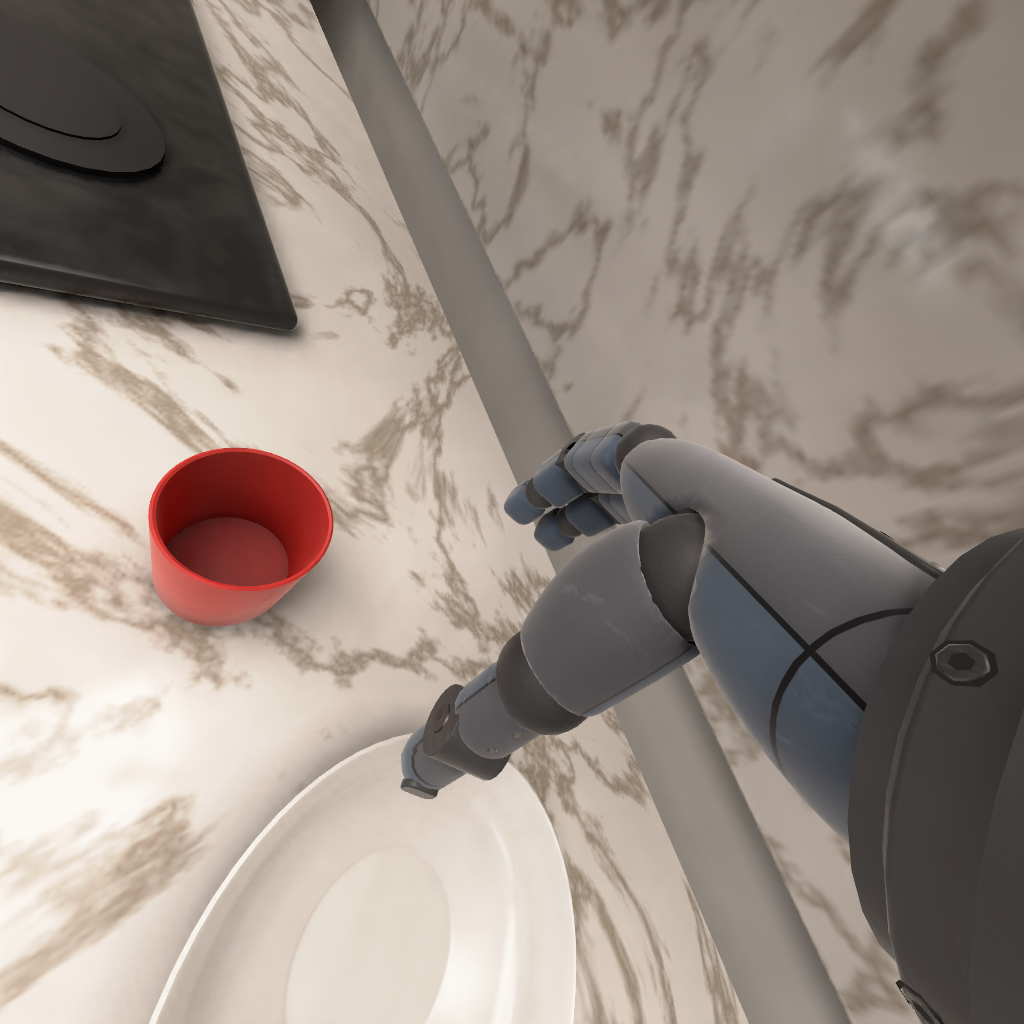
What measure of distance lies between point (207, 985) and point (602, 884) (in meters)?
0.29

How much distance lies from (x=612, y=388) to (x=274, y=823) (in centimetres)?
54.8

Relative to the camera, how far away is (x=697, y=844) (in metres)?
0.63

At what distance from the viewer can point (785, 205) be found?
40.8 cm

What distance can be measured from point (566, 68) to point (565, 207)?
169 mm

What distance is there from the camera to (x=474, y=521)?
0.42m

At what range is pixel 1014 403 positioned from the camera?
32.5 cm

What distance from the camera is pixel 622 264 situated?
531mm

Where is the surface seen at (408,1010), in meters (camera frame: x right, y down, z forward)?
(-0.058, 0.281, 0.231)

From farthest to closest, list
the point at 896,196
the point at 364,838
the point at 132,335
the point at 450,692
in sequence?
the point at 896,196 → the point at 132,335 → the point at 364,838 → the point at 450,692

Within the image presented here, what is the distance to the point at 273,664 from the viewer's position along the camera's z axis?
0.27 m

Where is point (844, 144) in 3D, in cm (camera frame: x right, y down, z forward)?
(30.3, -33.5, 37.3)

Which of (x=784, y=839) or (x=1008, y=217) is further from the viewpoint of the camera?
(x=784, y=839)

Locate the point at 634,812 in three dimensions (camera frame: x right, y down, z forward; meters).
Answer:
(0.119, 0.292, 0.397)

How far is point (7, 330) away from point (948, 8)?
0.72 meters

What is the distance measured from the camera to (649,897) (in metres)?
0.37

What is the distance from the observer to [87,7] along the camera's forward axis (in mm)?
361

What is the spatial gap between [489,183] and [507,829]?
85.0 centimetres

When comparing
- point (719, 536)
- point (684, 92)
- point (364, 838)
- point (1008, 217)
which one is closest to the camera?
point (719, 536)

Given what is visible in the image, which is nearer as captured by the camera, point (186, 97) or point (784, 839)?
point (186, 97)

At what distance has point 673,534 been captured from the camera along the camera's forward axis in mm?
70

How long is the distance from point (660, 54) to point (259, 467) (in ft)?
2.08

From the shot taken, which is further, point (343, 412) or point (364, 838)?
point (343, 412)
